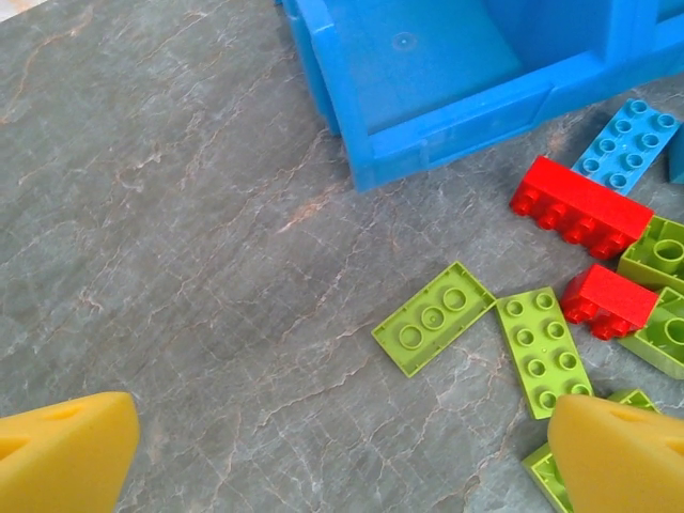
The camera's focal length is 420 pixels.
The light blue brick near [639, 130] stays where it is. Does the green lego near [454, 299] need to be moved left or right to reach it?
right
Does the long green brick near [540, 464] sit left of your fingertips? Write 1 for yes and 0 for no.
0
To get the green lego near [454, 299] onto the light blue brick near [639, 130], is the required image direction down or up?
up
